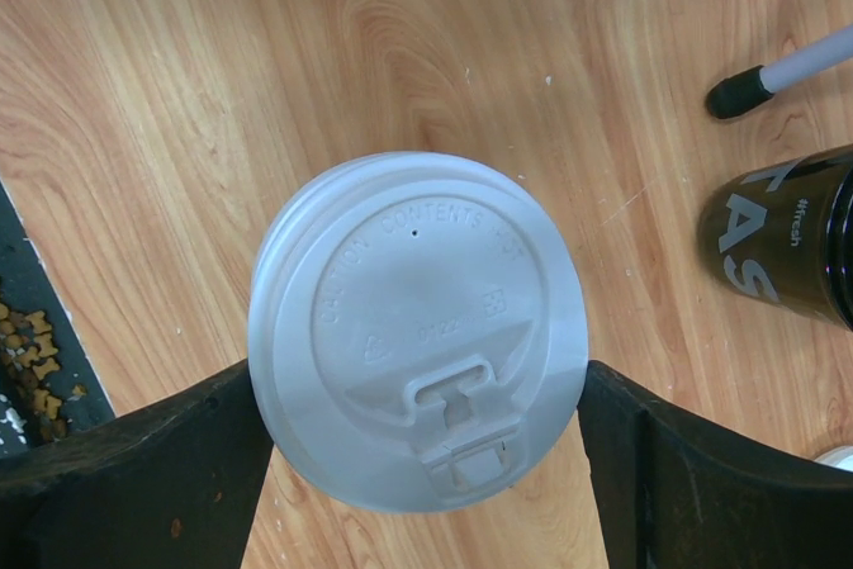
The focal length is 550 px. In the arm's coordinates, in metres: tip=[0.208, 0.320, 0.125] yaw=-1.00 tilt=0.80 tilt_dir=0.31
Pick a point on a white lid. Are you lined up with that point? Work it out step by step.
White lid: pixel (420, 338)
Where the gripper would land if lowered vertically: (427, 366)
Error right in the picture ~ -0.006 m
Error up in the picture ~ 0.012 m
Picture right, in the arm's axes = (cos(yaw), sin(yaw)) = (cos(-1.00), sin(-1.00)) = (0.540, -0.841)
Picture up, in the arm's axes = (-sin(yaw), cos(yaw)) = (0.841, 0.540)
Move = error right * picture right + error up * picture up = -0.006 * (0.540, -0.841) + 0.012 * (0.841, 0.540) = (0.007, 0.012) m
Target = tip + move = (0.208, 0.320) + (0.007, 0.012) = (0.215, 0.332) m
Length of the move = sqrt(0.007**2 + 0.012**2) = 0.014 m
Lined up (within 0.02 m)? 0.014 < 0.02, so yes
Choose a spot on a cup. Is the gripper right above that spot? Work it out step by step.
Cup: pixel (844, 233)
Where the gripper would land if lowered vertically: (427, 366)
Error right in the picture ~ 0.150 m
Error up in the picture ~ 0.036 m
Picture right, in the arm's axes = (cos(yaw), sin(yaw)) = (cos(-1.00), sin(-1.00)) = (0.540, -0.841)
Picture up, in the arm's axes = (-sin(yaw), cos(yaw)) = (0.841, 0.540)
Move = error right * picture right + error up * picture up = 0.150 * (0.540, -0.841) + 0.036 * (0.841, 0.540) = (0.111, -0.107) m
Target = tip + move = (0.208, 0.320) + (0.111, -0.107) = (0.319, 0.213) m
Length of the move = sqrt(0.111**2 + (-0.107)**2) = 0.154 m
Lined up (within 0.02 m)? 0.154 >= 0.02, so no
